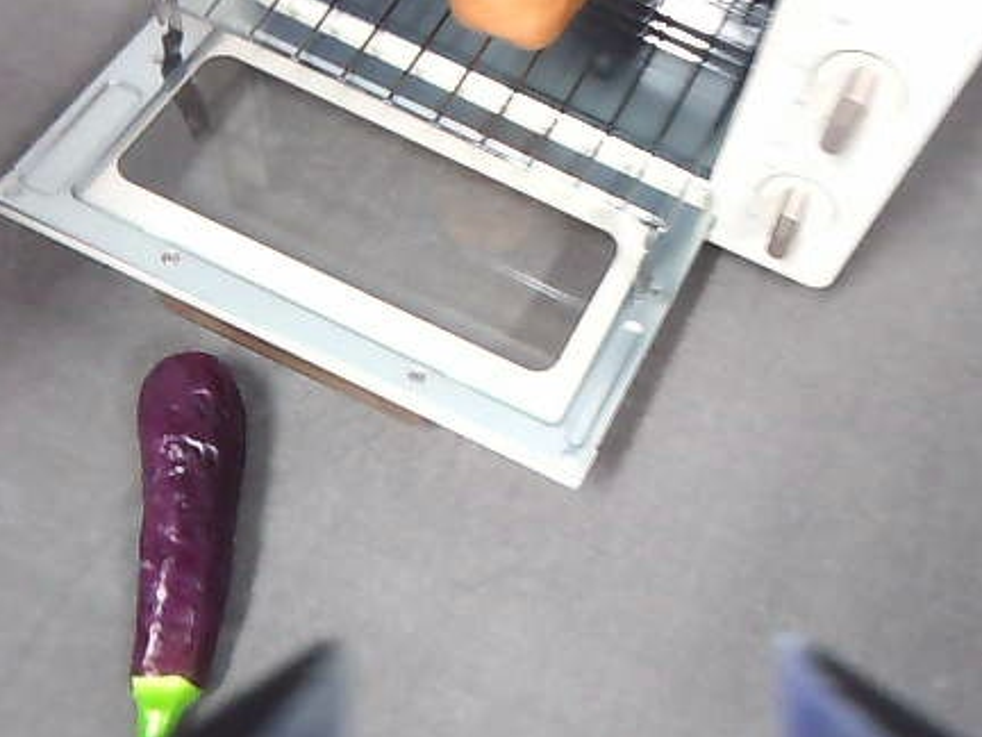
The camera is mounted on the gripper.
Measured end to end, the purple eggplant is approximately 0.154 meters.
